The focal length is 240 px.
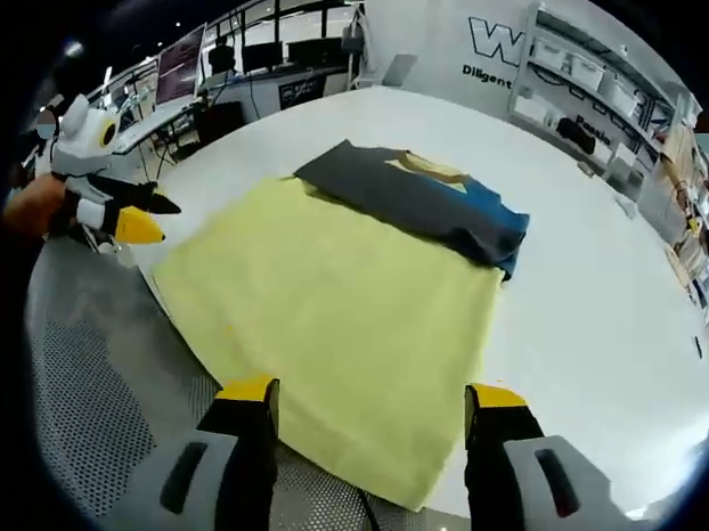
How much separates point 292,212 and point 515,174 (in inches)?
17.68

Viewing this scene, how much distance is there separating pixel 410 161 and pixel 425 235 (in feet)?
0.575

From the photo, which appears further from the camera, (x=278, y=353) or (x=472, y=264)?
(x=472, y=264)

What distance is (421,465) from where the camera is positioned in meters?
0.124

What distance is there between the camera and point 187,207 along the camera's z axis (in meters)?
0.311

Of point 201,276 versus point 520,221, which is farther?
point 520,221

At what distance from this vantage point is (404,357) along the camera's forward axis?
7.12 inches

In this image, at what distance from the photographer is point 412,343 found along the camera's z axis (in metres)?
0.188

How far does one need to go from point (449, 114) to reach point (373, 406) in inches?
33.63

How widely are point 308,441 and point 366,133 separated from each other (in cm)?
53.0

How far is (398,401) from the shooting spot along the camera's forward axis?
0.519ft

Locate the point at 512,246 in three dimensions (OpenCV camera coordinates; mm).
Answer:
(182, -24, 235)

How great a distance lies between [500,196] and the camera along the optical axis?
336mm

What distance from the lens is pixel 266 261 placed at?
9.49 inches

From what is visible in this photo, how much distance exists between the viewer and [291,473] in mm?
123

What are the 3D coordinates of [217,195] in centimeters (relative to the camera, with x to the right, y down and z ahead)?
(-21.8, -11.2, 32.6)

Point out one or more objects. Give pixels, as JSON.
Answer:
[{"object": "white wall panel", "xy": [488, 41]}]

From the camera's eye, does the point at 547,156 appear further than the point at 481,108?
No
